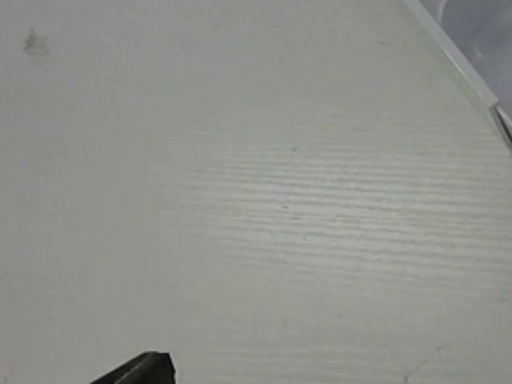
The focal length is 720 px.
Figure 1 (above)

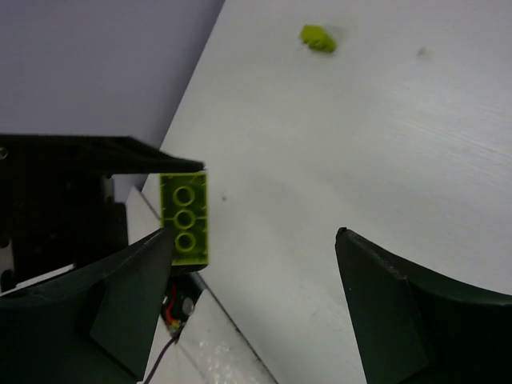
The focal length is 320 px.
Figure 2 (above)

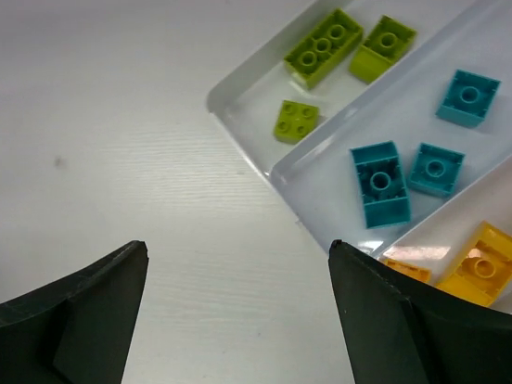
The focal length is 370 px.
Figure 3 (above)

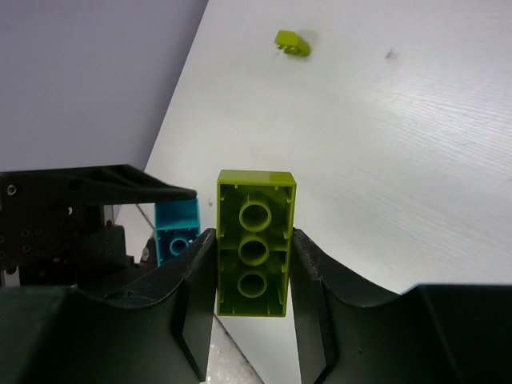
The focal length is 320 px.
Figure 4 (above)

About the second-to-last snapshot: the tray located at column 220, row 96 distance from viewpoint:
32.4 centimeters.
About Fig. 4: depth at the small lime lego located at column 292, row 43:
43.5 centimeters.
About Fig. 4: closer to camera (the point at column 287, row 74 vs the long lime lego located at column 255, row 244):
The long lime lego located at column 255, row 244.
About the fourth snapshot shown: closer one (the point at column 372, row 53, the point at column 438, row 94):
The point at column 438, row 94.
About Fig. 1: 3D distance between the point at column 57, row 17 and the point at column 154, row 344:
19.0 centimeters.
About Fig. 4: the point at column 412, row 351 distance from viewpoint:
3.6 centimeters.
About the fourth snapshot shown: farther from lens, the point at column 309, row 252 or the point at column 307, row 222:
The point at column 307, row 222.
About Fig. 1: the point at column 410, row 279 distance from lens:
27.5 centimeters.
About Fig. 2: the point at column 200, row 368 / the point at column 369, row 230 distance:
35.9 centimeters.
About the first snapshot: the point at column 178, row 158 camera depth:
34.6 centimeters.
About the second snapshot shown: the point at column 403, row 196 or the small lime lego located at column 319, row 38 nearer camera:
The point at column 403, row 196.
